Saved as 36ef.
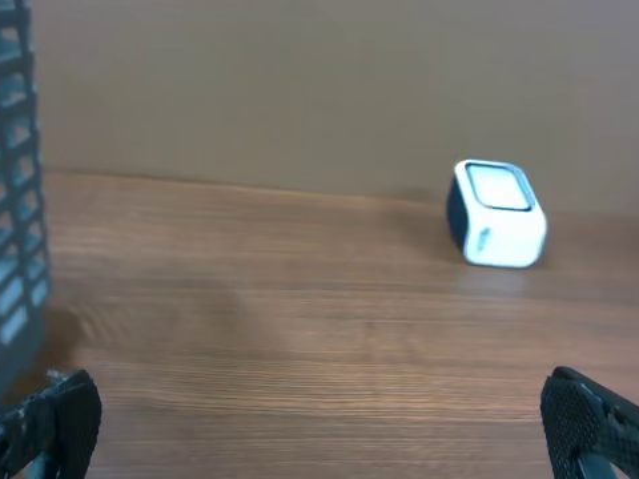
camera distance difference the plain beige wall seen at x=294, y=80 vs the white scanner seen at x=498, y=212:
3.0 inches.
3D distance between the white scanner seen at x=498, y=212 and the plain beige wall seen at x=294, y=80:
11.9 inches.
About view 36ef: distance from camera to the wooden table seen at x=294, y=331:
14.6 inches.
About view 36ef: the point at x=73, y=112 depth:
22.5 inches.
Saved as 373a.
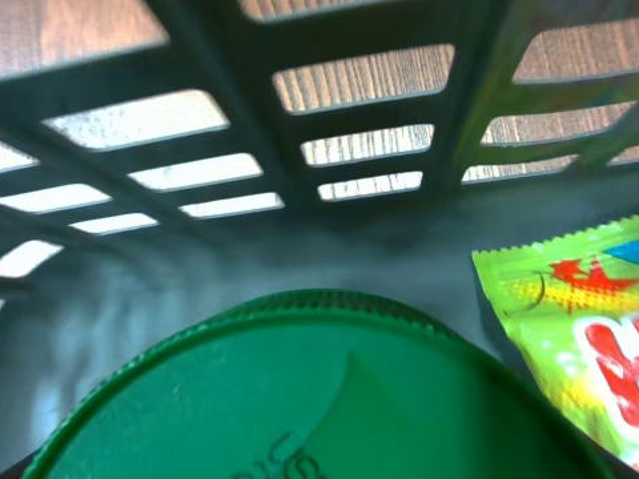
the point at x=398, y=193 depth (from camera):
4.6 inches.
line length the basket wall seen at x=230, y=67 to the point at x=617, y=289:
4.0 inches.
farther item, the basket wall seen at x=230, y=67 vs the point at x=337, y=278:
The point at x=337, y=278.
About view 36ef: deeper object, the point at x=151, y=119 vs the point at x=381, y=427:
The point at x=151, y=119.
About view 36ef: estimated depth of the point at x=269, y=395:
12.2 inches.
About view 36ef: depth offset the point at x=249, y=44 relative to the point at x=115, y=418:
10.1 inches.
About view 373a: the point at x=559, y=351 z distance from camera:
3.9 inches.
